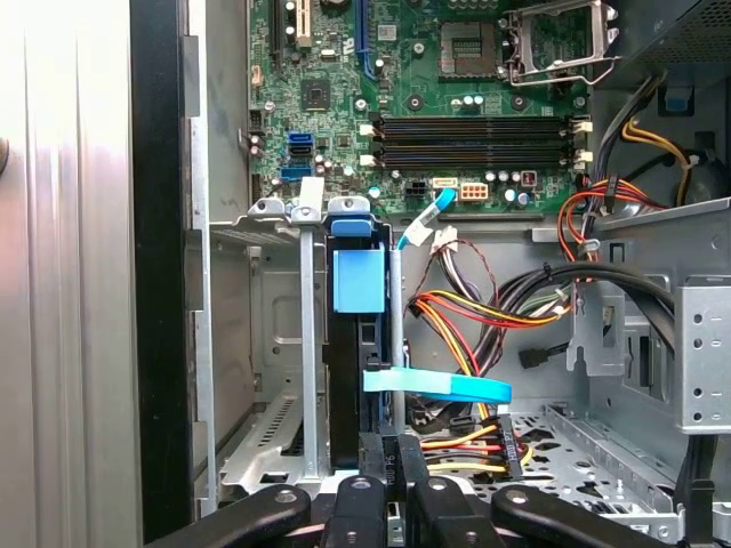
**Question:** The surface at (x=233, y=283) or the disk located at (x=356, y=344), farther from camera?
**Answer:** the surface at (x=233, y=283)

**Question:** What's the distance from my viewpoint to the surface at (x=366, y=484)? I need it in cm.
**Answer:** 11.4 cm

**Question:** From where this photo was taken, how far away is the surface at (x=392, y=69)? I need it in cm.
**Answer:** 32.7 cm

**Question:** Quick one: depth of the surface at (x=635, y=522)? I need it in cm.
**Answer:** 17.9 cm

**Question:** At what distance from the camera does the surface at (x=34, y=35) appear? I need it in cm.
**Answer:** 34.4 cm

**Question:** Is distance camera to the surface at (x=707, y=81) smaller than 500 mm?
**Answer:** yes

